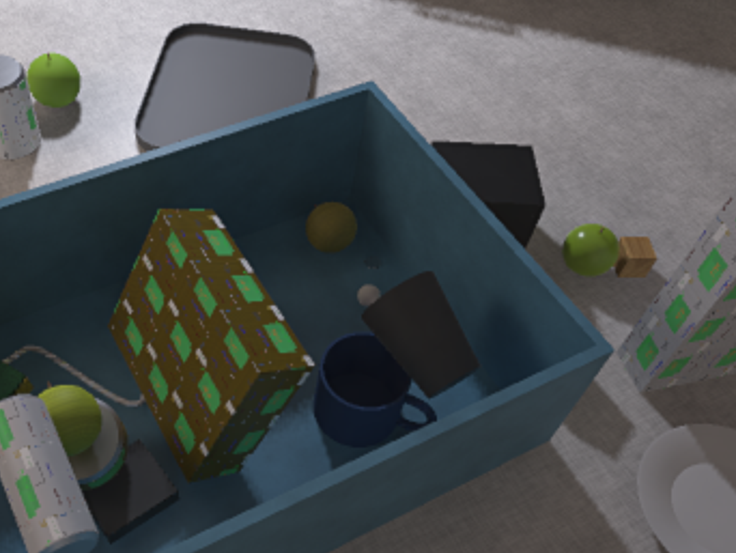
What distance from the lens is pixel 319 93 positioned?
1.167m

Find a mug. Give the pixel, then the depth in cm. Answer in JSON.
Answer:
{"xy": [364, 384], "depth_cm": 86.3}

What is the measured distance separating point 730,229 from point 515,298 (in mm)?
190

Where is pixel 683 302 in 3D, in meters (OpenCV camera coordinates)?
(0.303, 0.028, 0.833)

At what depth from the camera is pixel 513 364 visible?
33.56 inches

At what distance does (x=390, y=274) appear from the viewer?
97.1cm

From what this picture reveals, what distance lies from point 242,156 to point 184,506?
0.376 metres

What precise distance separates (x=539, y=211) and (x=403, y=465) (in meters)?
0.405

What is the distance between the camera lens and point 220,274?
72.7 cm

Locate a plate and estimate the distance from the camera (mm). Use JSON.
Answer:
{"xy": [732, 508], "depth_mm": 838}

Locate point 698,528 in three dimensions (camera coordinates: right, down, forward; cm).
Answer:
(32.1, 24.8, 81.8)

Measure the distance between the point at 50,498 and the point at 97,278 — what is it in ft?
1.182

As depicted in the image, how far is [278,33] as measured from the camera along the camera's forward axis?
3.985 feet

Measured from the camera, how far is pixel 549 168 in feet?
3.703

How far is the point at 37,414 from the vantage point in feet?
2.008

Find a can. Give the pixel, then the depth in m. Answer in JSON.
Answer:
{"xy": [39, 483], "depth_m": 0.574}

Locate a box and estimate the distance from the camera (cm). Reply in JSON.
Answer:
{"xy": [205, 343], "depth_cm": 70.7}

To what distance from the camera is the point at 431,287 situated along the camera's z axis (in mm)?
765
